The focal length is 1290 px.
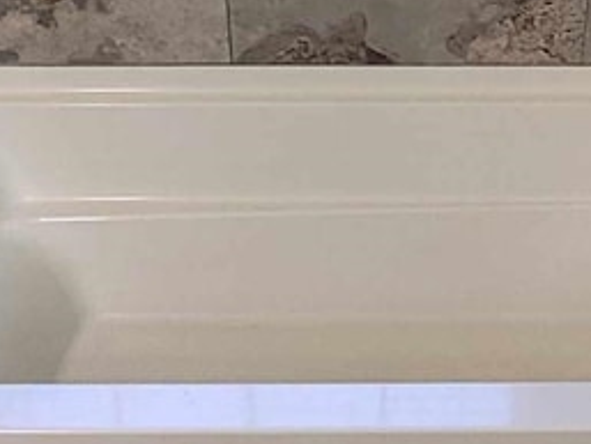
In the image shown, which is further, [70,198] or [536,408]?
[70,198]

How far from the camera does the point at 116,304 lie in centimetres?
204

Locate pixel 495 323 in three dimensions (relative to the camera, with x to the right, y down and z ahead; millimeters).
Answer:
(311, 157, 2016)

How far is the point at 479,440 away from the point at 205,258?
2.44 feet

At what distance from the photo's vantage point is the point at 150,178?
203 cm

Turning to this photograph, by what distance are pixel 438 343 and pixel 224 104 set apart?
0.49 meters

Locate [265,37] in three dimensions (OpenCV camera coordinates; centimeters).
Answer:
(-5, -28, 195)

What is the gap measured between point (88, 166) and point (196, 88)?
0.72ft

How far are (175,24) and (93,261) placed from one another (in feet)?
1.32

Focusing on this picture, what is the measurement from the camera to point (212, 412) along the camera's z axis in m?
1.42

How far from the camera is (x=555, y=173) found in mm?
1994

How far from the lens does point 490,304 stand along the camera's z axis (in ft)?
6.65

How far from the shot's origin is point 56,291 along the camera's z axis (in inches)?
79.7

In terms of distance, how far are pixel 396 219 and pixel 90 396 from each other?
28.7 inches

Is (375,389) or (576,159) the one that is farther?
(576,159)

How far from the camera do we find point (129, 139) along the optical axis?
1.99 m

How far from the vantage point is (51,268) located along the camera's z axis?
2035mm

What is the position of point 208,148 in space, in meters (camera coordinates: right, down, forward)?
(-0.14, -0.11, 2.00)

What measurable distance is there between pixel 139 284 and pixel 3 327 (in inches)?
9.0

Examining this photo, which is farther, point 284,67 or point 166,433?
point 284,67

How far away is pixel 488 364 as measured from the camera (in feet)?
6.42
